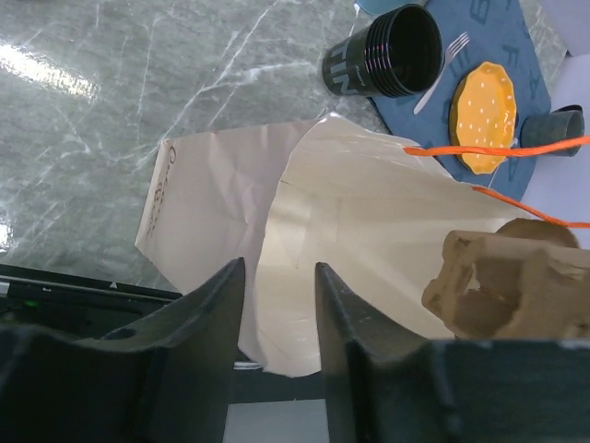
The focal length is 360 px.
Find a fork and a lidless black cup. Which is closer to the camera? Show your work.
Fork: at (462, 41), depth ≈ 60.0 cm
Lidless black cup: at (390, 69), depth ≈ 36.4 cm
Comparison: 36.4 < 60.0
Closer to the camera: lidless black cup
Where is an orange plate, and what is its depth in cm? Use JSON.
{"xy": [484, 101], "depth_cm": 65.6}
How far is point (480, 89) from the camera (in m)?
0.644
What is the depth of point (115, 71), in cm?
33.6
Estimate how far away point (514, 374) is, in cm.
3.1
